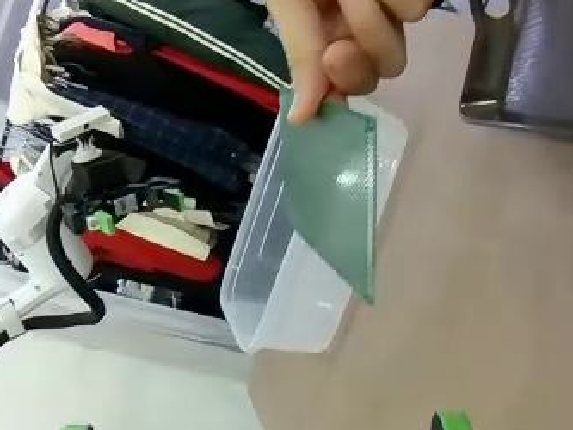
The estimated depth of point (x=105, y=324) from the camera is 198 centimeters.
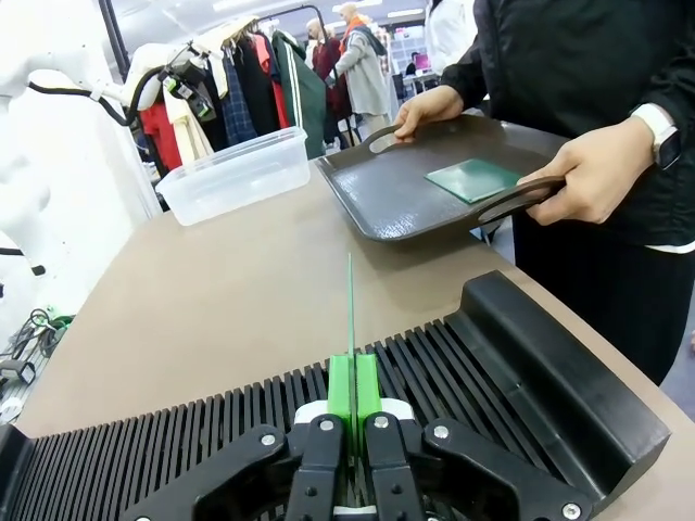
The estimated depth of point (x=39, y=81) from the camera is 71 centimeters.
